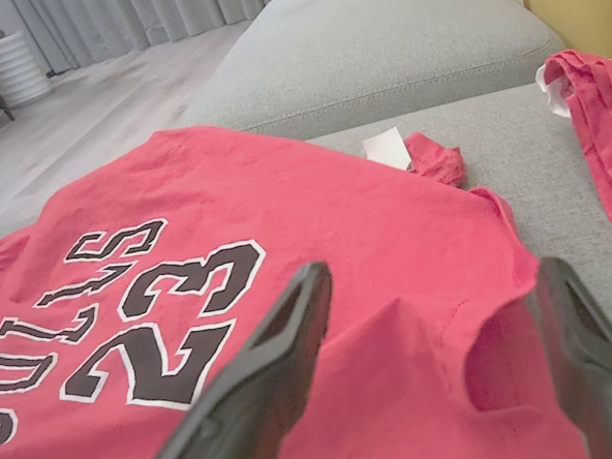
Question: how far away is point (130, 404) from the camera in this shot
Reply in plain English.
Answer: The z-distance from the camera to point (130, 404) is 22.2 centimetres.

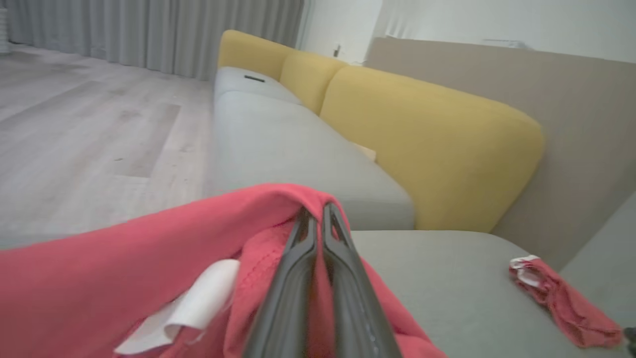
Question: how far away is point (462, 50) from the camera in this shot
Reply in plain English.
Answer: The z-distance from the camera to point (462, 50) is 104.0 centimetres.

